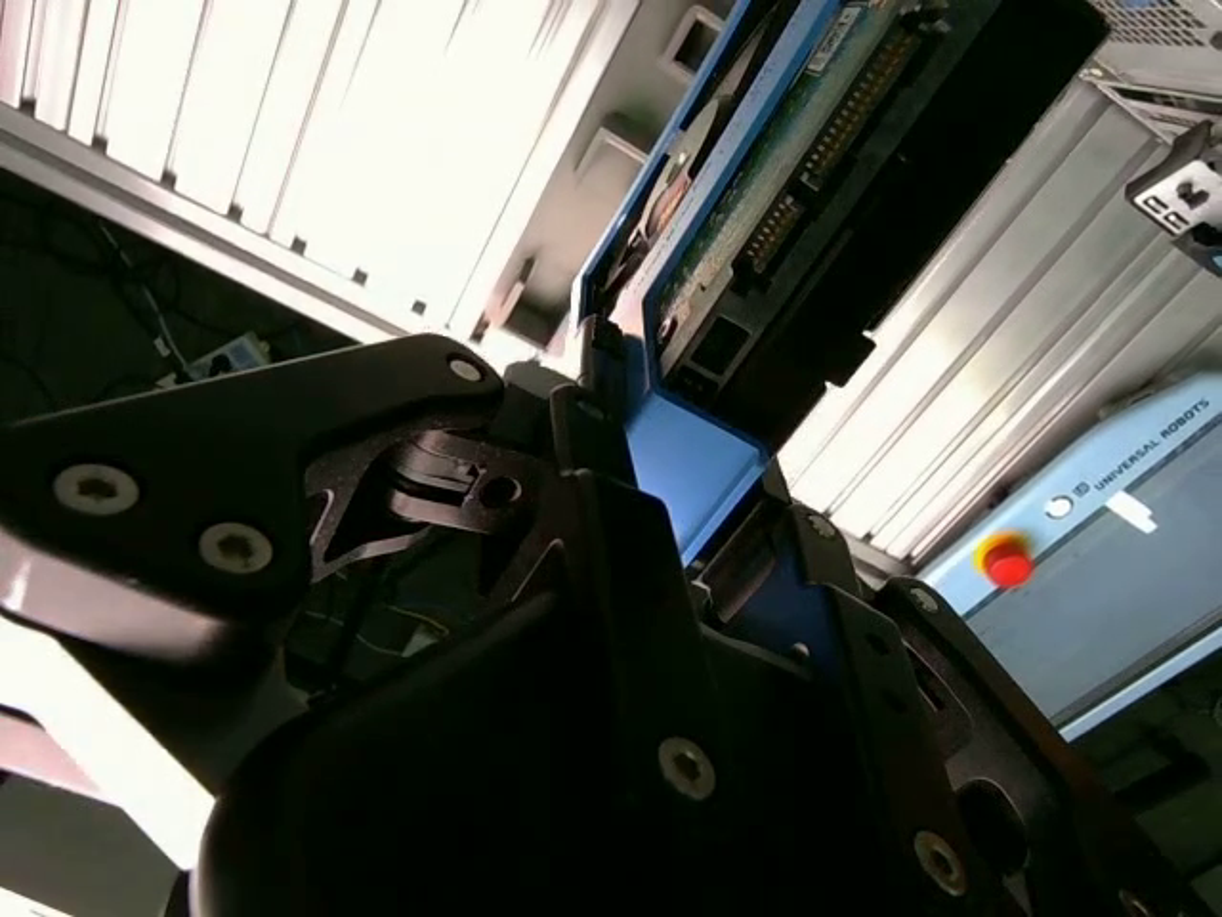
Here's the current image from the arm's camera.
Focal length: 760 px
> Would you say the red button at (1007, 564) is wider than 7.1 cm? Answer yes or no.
no
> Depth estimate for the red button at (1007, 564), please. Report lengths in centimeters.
50.5 cm
